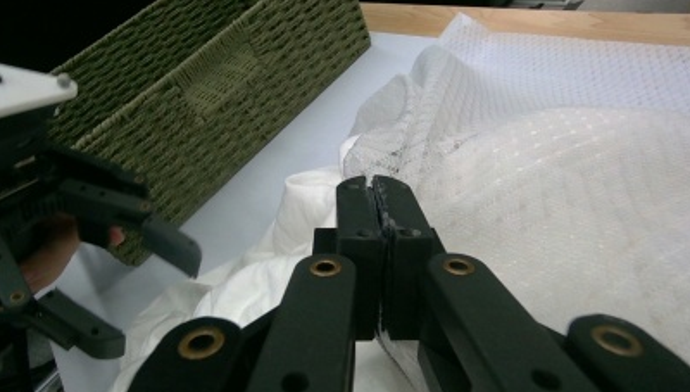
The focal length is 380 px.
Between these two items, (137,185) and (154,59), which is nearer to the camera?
(137,185)

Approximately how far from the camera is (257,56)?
37.0cm

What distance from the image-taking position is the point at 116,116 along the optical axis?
0.306 meters

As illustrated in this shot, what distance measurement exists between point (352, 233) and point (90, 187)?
19.7 centimetres

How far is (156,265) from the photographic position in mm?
360

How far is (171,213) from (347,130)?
19.2 cm

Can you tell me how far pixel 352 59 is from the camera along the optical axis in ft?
1.498

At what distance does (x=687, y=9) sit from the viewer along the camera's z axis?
1.256 metres

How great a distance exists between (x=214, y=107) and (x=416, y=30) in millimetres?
281

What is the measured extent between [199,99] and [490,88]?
0.877ft

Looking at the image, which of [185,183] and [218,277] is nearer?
[218,277]

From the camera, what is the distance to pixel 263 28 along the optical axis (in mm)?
365

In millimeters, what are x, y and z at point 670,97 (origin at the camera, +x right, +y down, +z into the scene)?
(238, -72, 271)

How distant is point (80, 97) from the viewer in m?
0.490

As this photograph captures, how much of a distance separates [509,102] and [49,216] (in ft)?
1.118

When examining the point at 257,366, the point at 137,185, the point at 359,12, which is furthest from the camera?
the point at 359,12

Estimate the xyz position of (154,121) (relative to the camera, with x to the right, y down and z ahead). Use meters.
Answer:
(-0.167, -0.065, 0.328)

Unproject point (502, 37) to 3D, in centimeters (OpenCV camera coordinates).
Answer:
(16.5, -16.6, 38.8)

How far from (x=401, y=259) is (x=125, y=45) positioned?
1.863ft

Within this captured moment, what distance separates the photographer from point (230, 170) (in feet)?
1.295

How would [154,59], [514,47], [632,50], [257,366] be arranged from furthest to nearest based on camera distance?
[154,59] → [514,47] → [632,50] → [257,366]

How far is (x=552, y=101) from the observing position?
30.9 centimetres

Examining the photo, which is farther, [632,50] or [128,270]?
[128,270]
